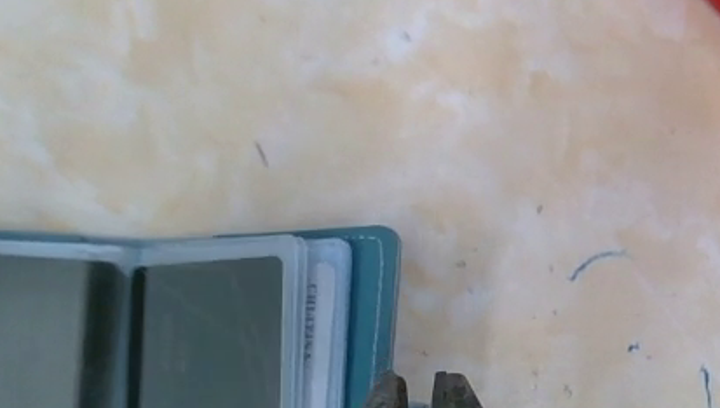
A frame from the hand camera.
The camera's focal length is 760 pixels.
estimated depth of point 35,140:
23.3 centimetres
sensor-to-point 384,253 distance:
21.2 centimetres
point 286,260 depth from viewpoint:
20.3 centimetres
